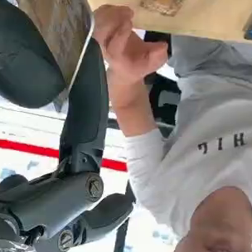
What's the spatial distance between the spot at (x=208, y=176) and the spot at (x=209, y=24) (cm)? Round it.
About 33cm, straight-line.

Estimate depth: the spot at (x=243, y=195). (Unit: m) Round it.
The depth is 0.75m.

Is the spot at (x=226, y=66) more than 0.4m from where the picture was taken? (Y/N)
Y.

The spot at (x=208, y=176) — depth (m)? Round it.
That's 0.80m.

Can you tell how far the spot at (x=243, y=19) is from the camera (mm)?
Roughly 586mm from the viewpoint.

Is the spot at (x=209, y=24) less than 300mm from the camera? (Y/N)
N.

